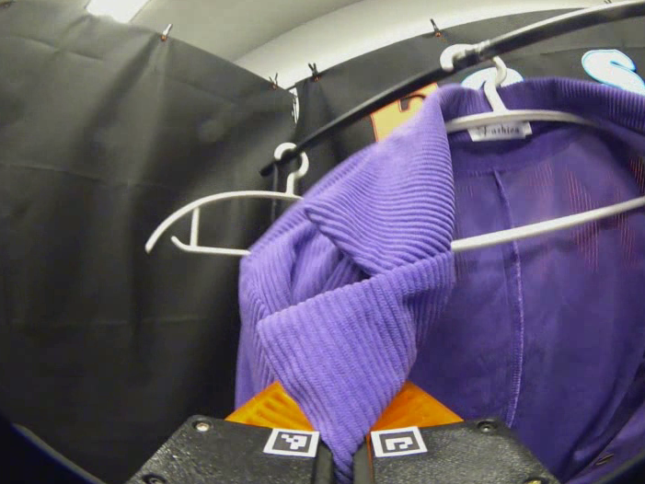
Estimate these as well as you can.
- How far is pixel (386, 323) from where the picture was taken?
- Around 9.7 cm
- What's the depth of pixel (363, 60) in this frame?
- Around 93.8 cm
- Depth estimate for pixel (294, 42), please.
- Around 202.4 cm
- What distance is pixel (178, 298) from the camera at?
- Around 69.6 cm
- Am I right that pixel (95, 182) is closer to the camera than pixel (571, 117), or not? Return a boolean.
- False
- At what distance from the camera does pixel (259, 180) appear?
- Around 97.5 cm
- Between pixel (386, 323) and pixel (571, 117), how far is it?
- Around 21.3 cm
